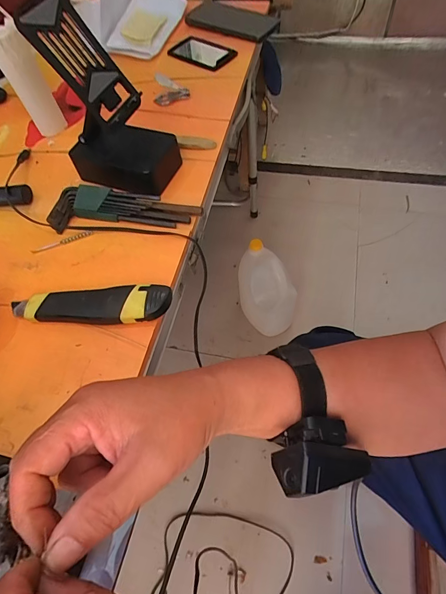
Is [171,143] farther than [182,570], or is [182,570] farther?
[182,570]

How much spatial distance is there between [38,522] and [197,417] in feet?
0.306

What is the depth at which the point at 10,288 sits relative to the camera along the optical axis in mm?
383

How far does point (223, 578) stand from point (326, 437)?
61.5cm

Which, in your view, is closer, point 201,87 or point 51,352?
point 51,352

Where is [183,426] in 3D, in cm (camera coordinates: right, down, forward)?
(-2.3, 7.4, 19.5)

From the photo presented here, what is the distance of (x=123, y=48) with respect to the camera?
0.619m

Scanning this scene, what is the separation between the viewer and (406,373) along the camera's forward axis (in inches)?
9.90

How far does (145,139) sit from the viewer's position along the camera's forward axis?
17.30 inches

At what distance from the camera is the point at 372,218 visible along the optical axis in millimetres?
1039

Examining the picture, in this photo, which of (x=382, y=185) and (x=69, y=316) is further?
(x=382, y=185)

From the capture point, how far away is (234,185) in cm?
124.3

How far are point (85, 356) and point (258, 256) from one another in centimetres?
49.3

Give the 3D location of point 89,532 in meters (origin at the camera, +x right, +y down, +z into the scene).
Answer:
(-0.064, 0.115, 0.165)

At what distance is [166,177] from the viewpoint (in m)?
0.448

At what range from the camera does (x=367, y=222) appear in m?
1.037

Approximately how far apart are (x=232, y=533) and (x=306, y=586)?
6.41 inches

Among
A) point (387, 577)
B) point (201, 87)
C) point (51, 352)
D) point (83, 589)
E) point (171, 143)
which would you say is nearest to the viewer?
point (83, 589)

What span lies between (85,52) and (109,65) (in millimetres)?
25

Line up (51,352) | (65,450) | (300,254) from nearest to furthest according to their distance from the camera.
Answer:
1. (65,450)
2. (51,352)
3. (300,254)

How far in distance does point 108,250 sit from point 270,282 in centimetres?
43.1

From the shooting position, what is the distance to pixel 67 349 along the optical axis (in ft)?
1.095

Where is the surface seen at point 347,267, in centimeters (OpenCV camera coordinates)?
(35.7, -8.2, 98.0)
